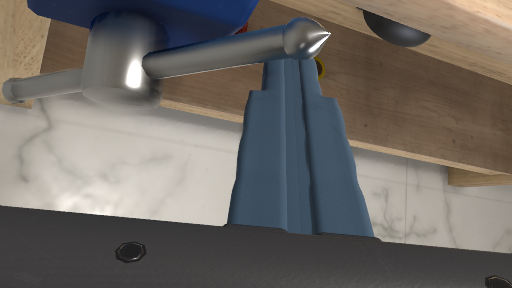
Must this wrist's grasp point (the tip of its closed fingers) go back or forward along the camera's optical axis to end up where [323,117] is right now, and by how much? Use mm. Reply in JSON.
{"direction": "back", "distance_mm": 61}

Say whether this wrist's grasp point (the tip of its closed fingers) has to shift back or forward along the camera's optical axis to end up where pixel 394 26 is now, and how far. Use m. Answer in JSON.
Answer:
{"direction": "forward", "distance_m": 0.259}

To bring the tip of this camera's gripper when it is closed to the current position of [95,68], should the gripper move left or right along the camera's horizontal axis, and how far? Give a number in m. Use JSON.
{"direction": "left", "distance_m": 0.070}

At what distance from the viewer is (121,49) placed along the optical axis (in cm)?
16.2

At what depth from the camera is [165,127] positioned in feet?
3.750

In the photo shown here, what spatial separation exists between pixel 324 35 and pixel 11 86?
154 millimetres

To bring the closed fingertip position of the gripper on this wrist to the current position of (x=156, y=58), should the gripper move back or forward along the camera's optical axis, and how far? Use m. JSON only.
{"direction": "back", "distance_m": 0.046}

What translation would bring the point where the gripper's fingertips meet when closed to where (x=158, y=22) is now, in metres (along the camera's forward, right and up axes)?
(-0.030, -0.051, 0.017)

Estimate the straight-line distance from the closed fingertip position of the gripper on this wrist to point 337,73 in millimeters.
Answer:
925

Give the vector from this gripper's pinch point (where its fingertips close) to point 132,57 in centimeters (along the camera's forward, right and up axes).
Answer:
(-4.4, -5.7, 0.1)

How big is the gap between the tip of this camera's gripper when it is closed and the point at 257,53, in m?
0.070

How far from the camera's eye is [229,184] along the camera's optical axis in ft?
3.946

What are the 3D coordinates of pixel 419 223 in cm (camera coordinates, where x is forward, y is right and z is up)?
(149.5, 52.6, -25.6)

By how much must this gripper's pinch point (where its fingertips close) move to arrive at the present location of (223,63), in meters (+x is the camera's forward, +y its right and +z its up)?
(-0.060, -0.024, -0.004)

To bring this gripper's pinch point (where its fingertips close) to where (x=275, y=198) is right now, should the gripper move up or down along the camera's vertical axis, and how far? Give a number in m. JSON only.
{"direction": "down", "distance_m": 0.041}

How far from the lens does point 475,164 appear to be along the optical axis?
4.227ft

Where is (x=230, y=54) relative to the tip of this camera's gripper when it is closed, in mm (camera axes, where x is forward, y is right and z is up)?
(-63, -22, -1)

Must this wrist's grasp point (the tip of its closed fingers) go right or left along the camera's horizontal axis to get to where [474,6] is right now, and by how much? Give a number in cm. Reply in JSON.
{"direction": "right", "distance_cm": 15.3}
